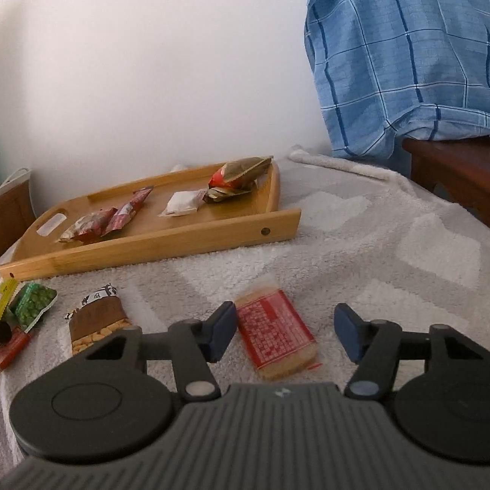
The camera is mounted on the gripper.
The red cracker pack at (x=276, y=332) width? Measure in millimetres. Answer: Around 36 mm
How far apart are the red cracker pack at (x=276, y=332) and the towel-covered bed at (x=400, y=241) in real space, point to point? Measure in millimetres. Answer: Around 132 mm
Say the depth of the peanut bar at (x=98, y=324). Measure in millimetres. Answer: Around 157 mm
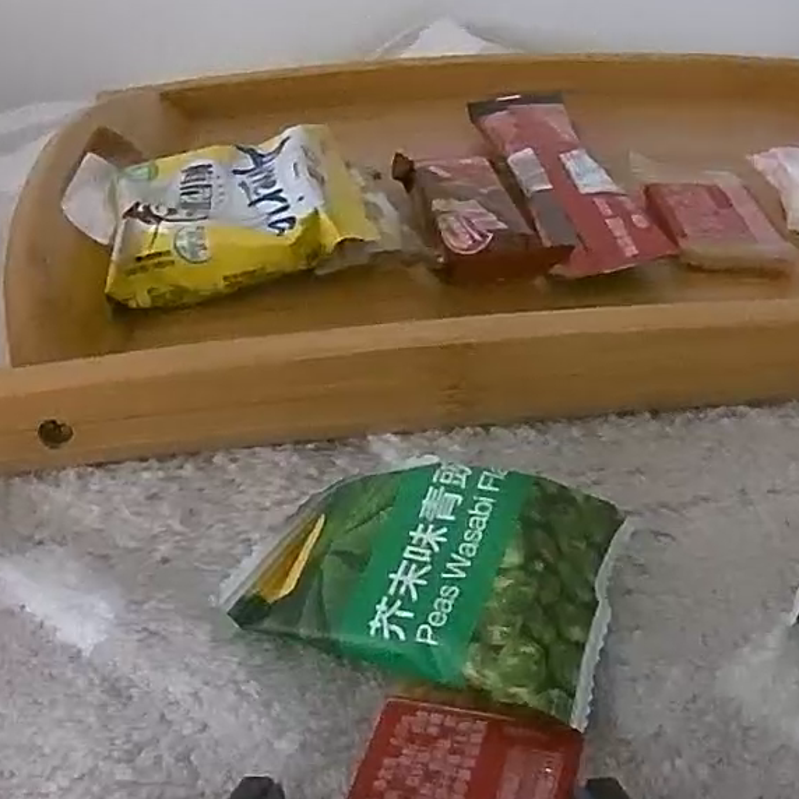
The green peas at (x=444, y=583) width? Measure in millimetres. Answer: Around 42 mm
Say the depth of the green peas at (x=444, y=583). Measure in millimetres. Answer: Around 182 mm
